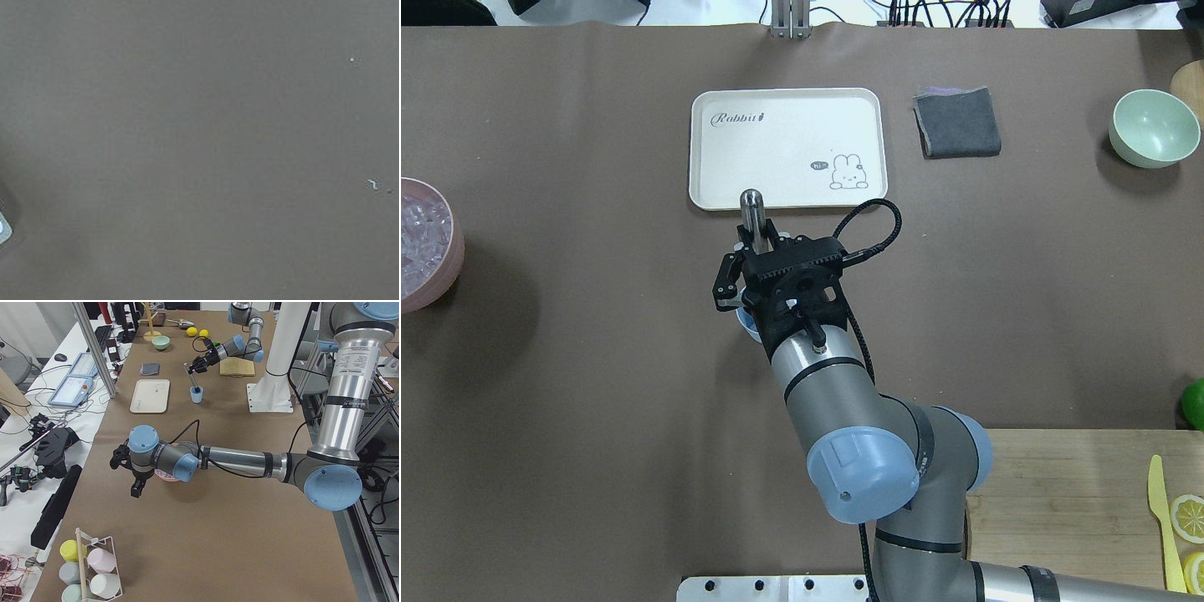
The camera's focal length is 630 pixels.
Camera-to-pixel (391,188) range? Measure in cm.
39 centimetres
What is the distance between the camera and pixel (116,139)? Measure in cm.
42 centimetres
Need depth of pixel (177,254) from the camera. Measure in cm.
39 centimetres
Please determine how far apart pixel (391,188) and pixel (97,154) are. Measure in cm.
19 centimetres
